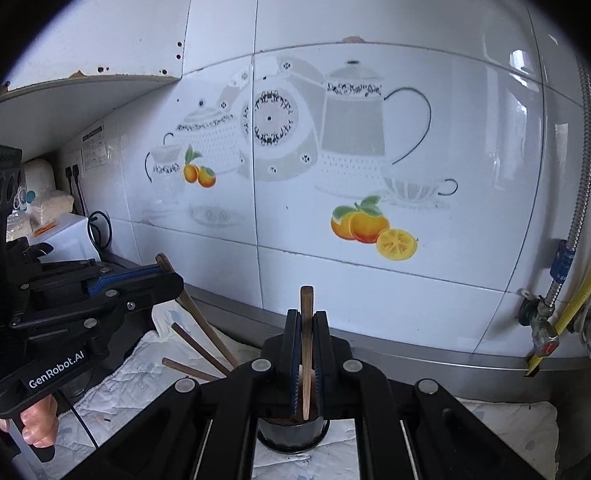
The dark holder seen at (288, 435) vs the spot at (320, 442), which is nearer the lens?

the dark holder seen at (288, 435)

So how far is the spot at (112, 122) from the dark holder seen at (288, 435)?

~61.8cm

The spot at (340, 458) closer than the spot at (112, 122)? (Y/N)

Y

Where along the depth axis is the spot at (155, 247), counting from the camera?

~43.2cm

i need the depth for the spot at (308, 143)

~24.8cm

